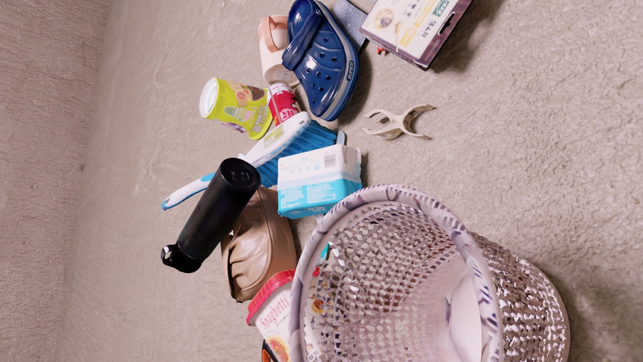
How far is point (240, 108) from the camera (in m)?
0.876
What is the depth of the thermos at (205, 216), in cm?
75.8
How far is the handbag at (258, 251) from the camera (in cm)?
80.8
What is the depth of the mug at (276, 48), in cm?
84.7
